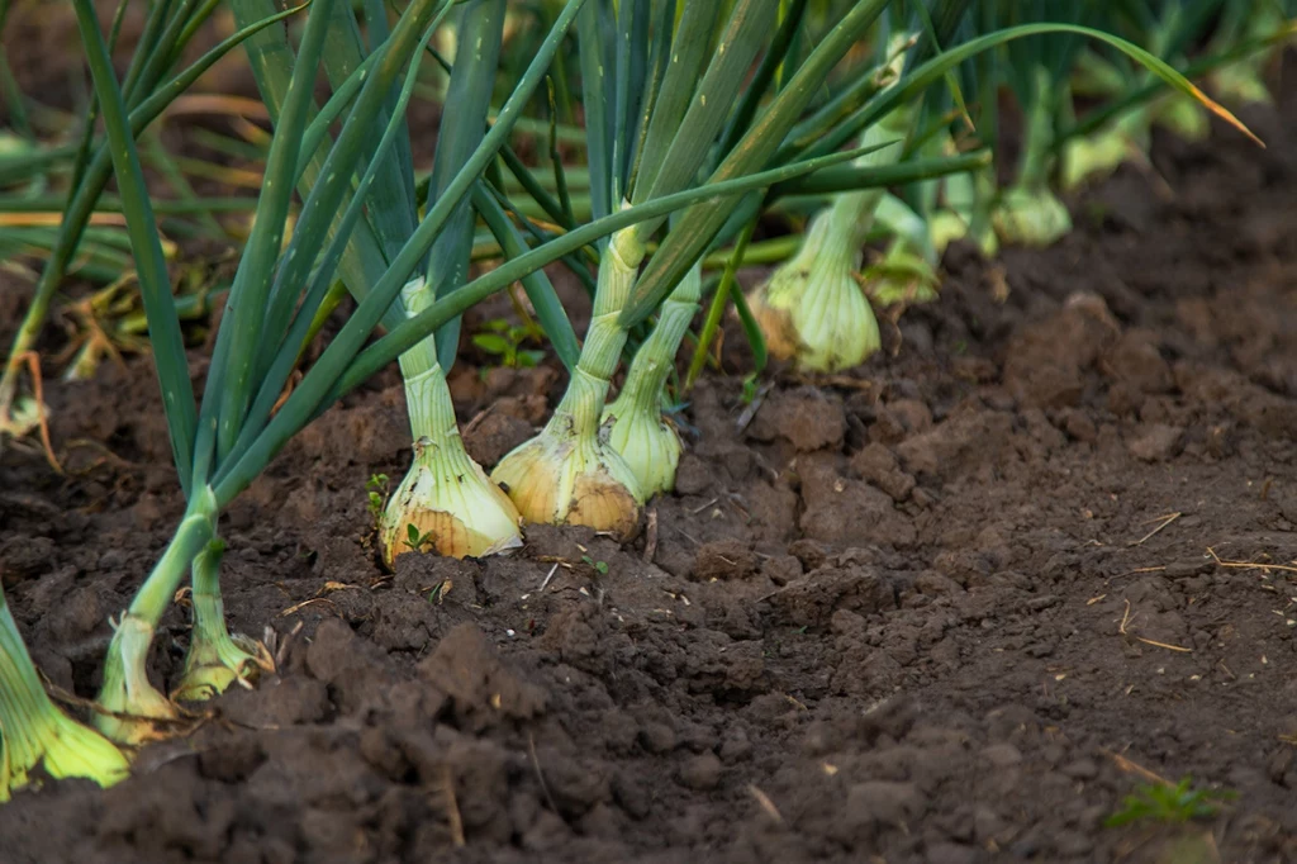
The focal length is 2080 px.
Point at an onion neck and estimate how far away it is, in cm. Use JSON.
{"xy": [599, 340], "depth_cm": 110.0}
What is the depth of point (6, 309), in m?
1.455
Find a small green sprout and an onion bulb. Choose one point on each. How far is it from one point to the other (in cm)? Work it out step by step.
Small green sprout: at (1169, 805), depth ≈ 87.0 cm
Onion bulb: at (441, 471), depth ≈ 107.3 cm
Offset in the image plane ≈ 35.2 cm
Depth offset = 107.3 − 87.0 = 20.3 cm
Total distance = √(offset in the image plane² + depth offset²) = √(35.2² + 20.3²) = 40.6 cm
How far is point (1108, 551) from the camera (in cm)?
111.6
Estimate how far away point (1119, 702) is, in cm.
96.9
